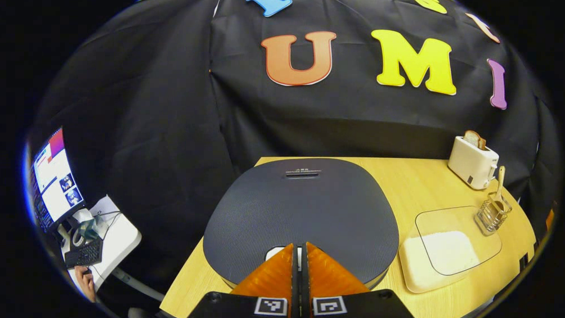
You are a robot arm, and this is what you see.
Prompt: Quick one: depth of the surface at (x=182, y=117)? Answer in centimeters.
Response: 67.8

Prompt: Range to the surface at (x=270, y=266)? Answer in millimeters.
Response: 98

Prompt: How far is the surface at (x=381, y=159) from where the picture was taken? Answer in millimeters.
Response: 661

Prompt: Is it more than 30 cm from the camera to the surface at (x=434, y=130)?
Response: yes

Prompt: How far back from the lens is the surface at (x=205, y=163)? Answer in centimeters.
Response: 79.7

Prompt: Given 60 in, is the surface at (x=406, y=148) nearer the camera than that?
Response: yes

